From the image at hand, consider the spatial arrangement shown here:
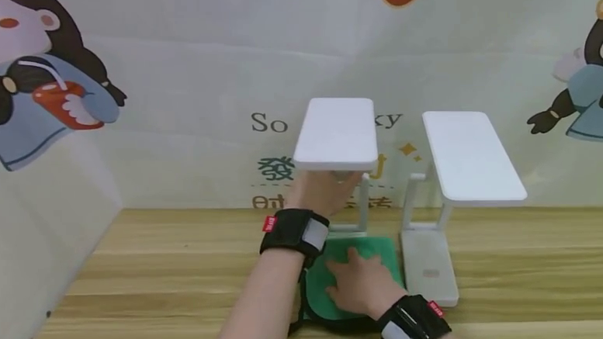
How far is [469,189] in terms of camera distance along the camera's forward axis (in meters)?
0.323

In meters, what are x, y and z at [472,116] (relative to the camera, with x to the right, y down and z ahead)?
(0.180, -0.062, 0.402)

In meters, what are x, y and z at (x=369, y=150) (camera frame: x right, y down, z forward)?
(0.060, -0.019, 0.346)

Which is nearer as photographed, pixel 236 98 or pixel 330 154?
pixel 330 154

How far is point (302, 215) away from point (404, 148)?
0.844 feet

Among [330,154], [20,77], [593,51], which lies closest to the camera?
[330,154]

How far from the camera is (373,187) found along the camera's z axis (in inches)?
26.54

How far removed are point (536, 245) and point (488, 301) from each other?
0.161 metres

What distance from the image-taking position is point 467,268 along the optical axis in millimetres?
588

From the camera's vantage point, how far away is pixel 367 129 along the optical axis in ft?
1.246

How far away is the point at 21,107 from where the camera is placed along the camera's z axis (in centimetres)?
57.8

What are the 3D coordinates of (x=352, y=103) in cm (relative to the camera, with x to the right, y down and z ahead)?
(5.5, -7.9, 43.0)

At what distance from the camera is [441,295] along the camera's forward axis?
0.532 meters

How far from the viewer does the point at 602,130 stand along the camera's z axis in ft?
1.781

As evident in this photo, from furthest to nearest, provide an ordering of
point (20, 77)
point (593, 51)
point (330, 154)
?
point (20, 77) → point (593, 51) → point (330, 154)

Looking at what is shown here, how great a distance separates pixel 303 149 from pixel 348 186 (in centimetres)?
17.1

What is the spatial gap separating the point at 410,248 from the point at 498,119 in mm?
253

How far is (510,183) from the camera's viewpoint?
12.77 inches

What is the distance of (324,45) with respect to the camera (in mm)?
484

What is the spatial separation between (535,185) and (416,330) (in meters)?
0.420

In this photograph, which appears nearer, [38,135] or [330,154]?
[330,154]

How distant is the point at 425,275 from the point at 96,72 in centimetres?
54.4
